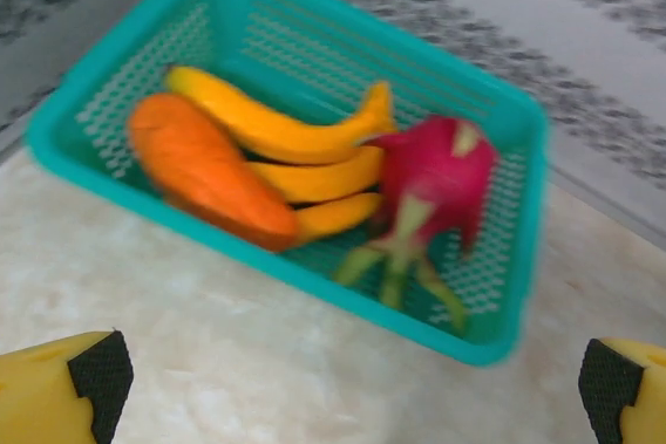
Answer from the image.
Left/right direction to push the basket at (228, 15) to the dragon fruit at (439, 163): right.
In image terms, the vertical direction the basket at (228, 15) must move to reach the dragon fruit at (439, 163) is down.
